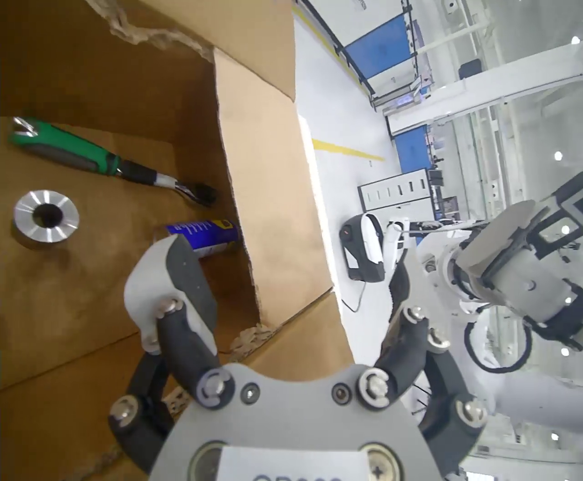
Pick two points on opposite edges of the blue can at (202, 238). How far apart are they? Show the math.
True size ≈ 4.3 cm
Edge pixels: (201, 221), (204, 256)
Size in pixels = √((204 - 201)² + (256 - 221)²) = 35 px
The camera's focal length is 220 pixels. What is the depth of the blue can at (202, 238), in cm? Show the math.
Distance = focal length × true size / size in pixels = 220 × 4.3 / 35 = 27.0 cm
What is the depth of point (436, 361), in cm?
7.3
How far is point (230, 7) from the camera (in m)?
0.16
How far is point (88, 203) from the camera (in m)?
0.20
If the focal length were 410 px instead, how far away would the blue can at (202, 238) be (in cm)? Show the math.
Distance = focal length × true size / size in pixels = 410 × 4.3 / 35 = 50.4 cm
